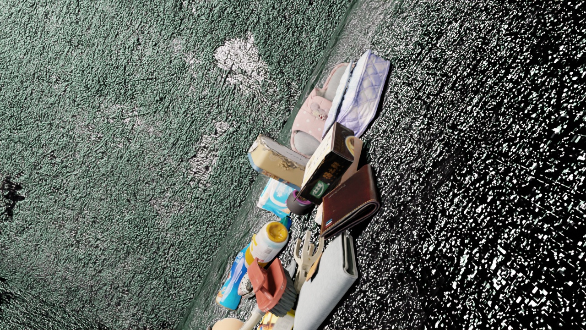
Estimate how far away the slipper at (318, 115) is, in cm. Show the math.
Opposite edges: (341, 62), (306, 157)
Physical span across the line of sight ≈ 24.0 cm
Apparent span = √((341 - 306)² + (157 - 62)²) = 101 px
Focal length ≈ 420 px
Depth = focal length × physical span / apparent span = 420 × 24.0 / 101 = 99.8 cm
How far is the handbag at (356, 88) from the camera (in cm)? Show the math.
Opposite edges: (388, 61), (323, 136)
Physical span across the line of sight ≈ 20.4 cm
Apparent span = √((388 - 323)² + (136 - 61)²) = 99 px
Depth = focal length × physical span / apparent span = 420 × 20.4 / 99 = 86.5 cm
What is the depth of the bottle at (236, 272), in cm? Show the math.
Opposite edges: (251, 242), (220, 305)
Physical span across the line of sight ≈ 20.1 cm
Apparent span = √((251 - 220)² + (305 - 242)²) = 70 px
Depth = focal length × physical span / apparent span = 420 × 20.1 / 70 = 120.6 cm
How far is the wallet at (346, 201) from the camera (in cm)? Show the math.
Opposite edges: (320, 229), (376, 185)
Physical span across the line of sight ≈ 10.5 cm
Apparent span = √((376 - 320)² + (229 - 185)²) = 71 px
Depth = focal length × physical span / apparent span = 420 × 10.5 / 71 = 62.1 cm
